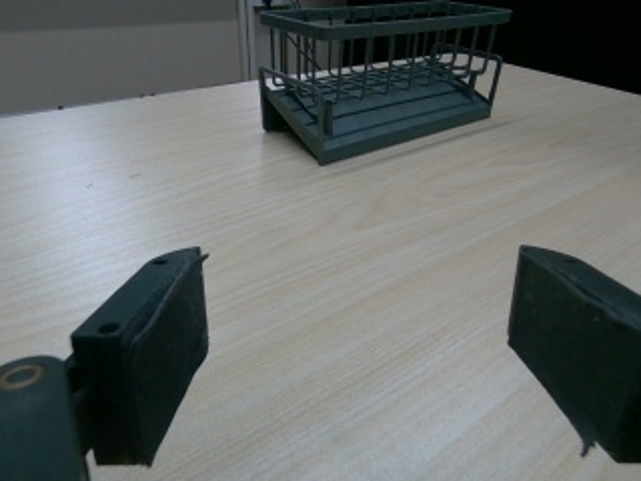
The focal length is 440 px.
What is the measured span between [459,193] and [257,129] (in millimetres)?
234

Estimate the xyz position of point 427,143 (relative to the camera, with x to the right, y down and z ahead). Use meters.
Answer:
(0.112, -0.101, 0.451)

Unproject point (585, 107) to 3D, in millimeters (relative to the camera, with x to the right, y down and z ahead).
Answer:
(361, -181, 583)

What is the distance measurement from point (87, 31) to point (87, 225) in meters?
1.364

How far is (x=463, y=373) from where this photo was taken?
0.662 ft

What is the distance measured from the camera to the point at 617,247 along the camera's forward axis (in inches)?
11.57

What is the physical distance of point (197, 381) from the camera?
19.5cm

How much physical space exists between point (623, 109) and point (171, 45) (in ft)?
4.572

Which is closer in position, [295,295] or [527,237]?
[295,295]

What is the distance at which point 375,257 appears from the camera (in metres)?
0.279

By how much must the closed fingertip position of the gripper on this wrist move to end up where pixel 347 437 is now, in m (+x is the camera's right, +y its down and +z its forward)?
(0.000, 0.072, 0.061)

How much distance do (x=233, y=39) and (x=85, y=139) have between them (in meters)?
1.330

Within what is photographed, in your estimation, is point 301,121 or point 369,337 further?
point 301,121

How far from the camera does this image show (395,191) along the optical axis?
0.357m

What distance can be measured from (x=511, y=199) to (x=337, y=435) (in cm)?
25.6

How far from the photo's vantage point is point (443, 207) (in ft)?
1.099

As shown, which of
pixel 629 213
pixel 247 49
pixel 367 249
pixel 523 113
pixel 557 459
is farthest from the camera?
pixel 247 49

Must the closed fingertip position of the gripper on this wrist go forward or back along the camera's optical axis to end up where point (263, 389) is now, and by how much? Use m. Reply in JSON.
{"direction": "forward", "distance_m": 0.079}

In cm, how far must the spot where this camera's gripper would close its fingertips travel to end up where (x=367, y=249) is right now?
17.3

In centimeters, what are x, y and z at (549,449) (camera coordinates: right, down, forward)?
(9.1, 8.3, 17.1)

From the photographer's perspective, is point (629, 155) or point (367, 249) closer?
point (367, 249)

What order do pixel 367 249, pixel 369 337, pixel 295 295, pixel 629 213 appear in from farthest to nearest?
1. pixel 629 213
2. pixel 367 249
3. pixel 295 295
4. pixel 369 337

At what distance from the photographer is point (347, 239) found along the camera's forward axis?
294 millimetres

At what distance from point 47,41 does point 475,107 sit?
1.388 meters

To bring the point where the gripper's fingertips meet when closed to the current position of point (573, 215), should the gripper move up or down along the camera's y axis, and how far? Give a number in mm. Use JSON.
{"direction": "up", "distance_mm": 27}

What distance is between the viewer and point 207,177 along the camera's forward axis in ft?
1.213

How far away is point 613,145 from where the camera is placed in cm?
46.2
